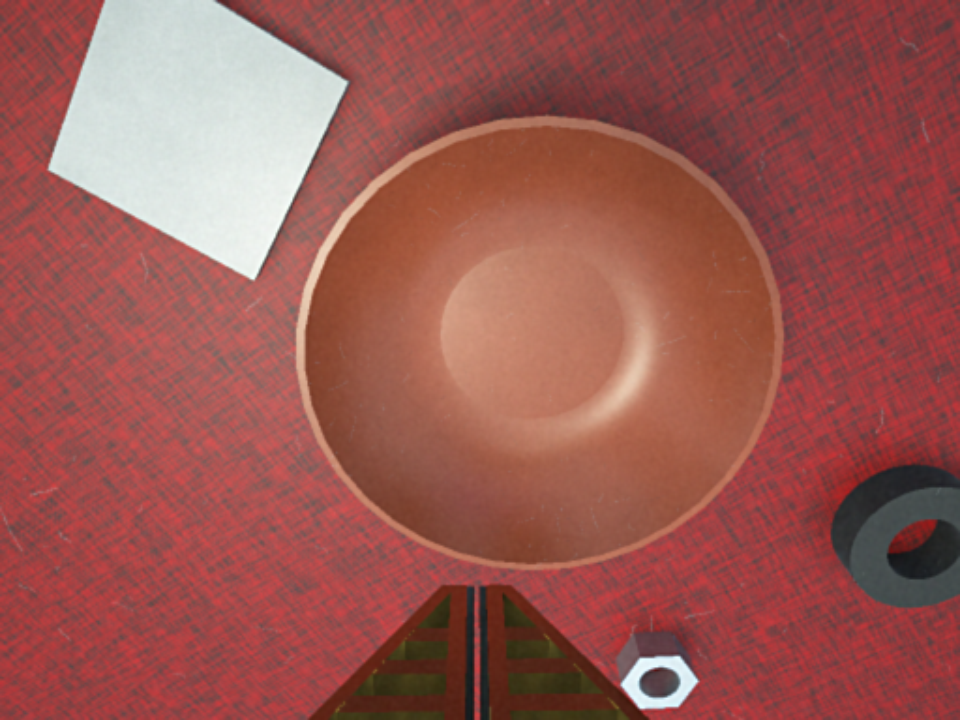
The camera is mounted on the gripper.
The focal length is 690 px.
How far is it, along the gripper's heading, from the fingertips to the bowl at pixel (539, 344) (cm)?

18.6

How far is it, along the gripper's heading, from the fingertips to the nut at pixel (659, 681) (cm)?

18.0

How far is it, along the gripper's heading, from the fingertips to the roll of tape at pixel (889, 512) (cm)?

16.6

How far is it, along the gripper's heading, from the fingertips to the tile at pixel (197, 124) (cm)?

18.7

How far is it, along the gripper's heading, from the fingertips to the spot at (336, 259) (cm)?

15.5

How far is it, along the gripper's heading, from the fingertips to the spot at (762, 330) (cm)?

15.0

